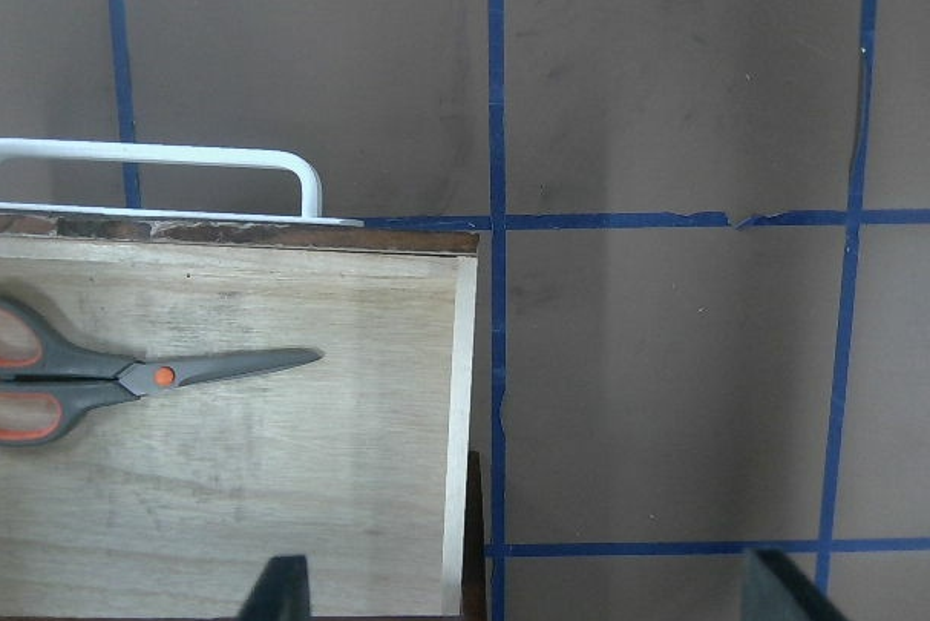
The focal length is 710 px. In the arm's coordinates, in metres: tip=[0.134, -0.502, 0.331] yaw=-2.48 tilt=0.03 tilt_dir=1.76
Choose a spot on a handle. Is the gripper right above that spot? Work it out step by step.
Handle: pixel (16, 413)
Spot straight below the gripper: (494, 330)
Offset right in the image ≈ -0.239 m
Offset up in the image ≈ -0.015 m
Image right, in the arm's axes = (cos(yaw), sin(yaw)) = (cos(-2.48), sin(-2.48)) = (-0.789, -0.614)
Image up, in the arm's axes = (-sin(yaw), cos(yaw)) = (0.614, -0.789)
Move = offset right × image right + offset up × image up = -0.239 × (-0.789, -0.614) + (-0.015) × (0.614, -0.789) = (0.179, 0.159) m
Goal = tip + move = (0.134, -0.502) + (0.179, 0.159) = (0.313, -0.343) m
Length of the move = √(0.179² + 0.159²) = 0.239 m
Lined up (within 0.02 m)? 0.239 ≥ 0.02, so no
